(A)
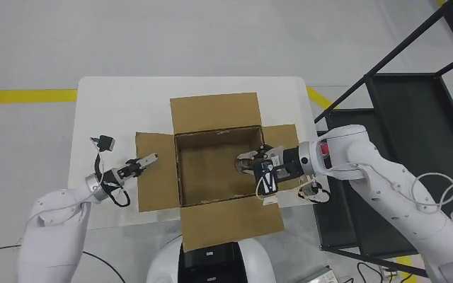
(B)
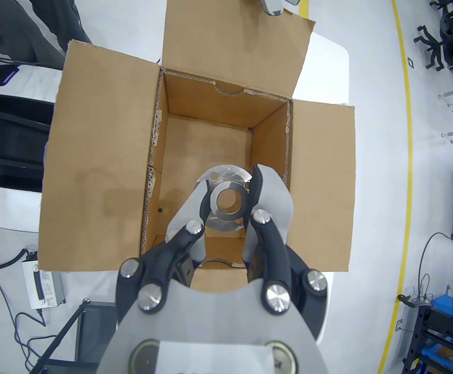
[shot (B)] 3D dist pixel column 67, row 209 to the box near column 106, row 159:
8.0 centimetres
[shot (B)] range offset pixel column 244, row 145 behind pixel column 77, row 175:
23.0 centimetres
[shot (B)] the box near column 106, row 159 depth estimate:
22.4 centimetres
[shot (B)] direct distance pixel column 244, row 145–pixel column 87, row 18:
127.0 centimetres
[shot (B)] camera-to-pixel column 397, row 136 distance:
154.5 centimetres
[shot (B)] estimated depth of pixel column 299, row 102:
30.1 centimetres
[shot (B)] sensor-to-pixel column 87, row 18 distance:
89.5 centimetres
